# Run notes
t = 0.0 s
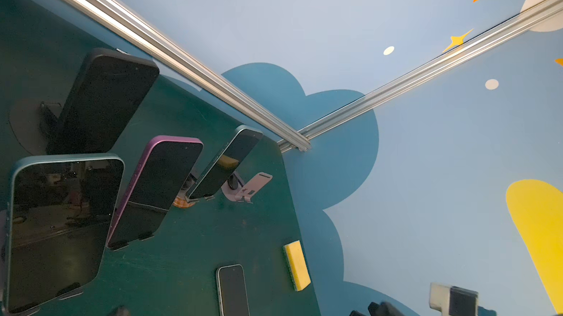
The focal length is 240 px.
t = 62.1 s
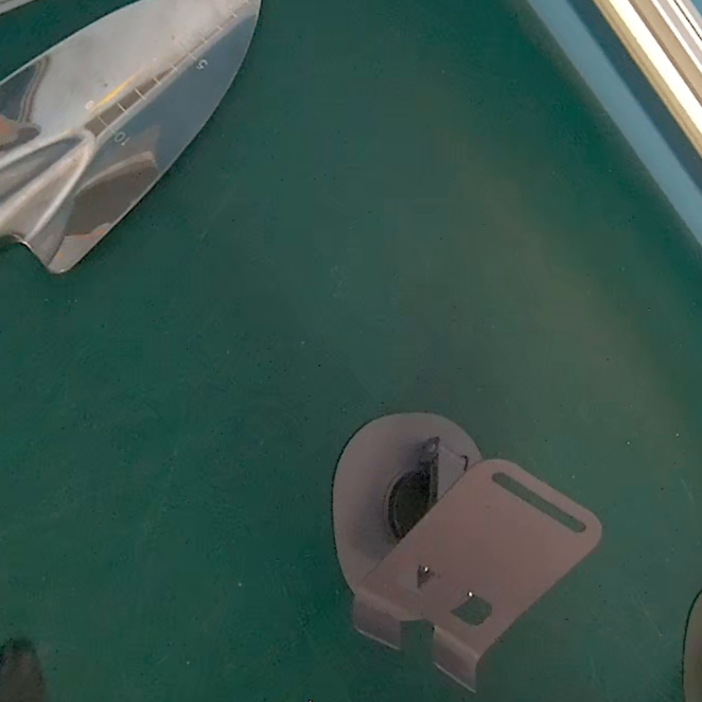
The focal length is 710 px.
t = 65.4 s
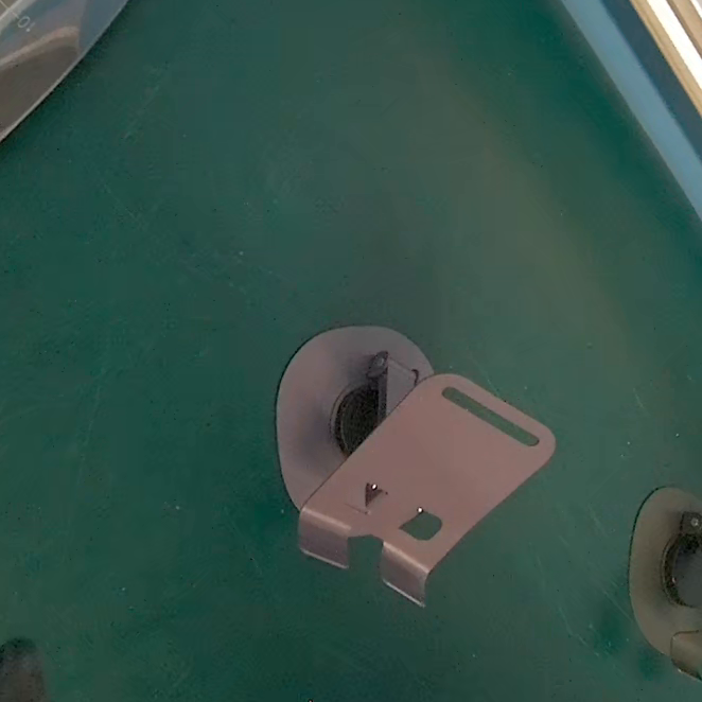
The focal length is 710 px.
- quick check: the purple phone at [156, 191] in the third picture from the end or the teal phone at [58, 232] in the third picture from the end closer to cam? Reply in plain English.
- The teal phone, it seems.
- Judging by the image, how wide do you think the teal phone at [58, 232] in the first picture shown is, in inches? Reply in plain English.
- Around 3.0 in, I'd say.
